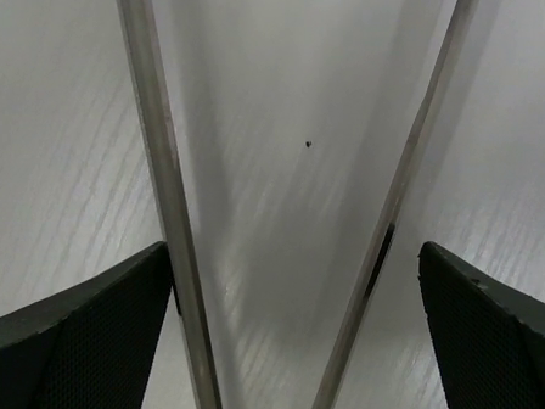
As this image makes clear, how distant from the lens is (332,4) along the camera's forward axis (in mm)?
144

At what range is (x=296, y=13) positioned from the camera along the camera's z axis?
0.478ft

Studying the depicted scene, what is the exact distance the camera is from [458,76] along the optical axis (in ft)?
0.468

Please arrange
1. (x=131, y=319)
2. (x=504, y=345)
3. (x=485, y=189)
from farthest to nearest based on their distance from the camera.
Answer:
(x=485, y=189) > (x=131, y=319) > (x=504, y=345)

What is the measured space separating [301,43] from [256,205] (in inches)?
2.09

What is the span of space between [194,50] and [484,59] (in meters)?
0.091

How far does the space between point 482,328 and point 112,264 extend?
0.117m

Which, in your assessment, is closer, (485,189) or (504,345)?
(504,345)

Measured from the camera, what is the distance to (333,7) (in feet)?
0.473

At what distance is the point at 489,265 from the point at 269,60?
9.6 cm

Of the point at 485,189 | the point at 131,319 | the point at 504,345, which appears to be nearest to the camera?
the point at 504,345

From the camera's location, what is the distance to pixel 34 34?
0.513ft

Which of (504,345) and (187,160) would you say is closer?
(504,345)

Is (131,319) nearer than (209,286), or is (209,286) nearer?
(131,319)

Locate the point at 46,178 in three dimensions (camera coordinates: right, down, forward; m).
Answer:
(-0.075, -0.009, 0.162)

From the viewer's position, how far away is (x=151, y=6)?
5.94 inches

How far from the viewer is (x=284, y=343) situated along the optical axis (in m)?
0.160

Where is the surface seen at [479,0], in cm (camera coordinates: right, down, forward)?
(6.3, -6.2, 13.9)

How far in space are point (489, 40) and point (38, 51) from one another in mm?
144

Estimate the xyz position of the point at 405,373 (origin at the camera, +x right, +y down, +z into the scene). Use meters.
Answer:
(0.044, 0.056, 0.157)

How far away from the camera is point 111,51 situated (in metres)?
0.154

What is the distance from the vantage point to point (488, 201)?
5.76 inches
